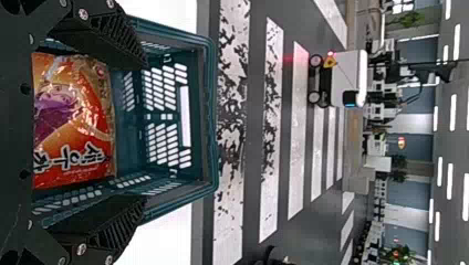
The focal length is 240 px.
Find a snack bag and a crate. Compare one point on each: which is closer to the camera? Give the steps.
Snack bag: at (73, 107), depth ~ 28.4 cm
Crate: at (173, 170), depth ~ 36.4 cm
Depths: 28.4 < 36.4
Closer to the camera: snack bag
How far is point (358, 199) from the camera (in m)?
8.498
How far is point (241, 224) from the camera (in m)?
2.102
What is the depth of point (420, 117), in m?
10.865
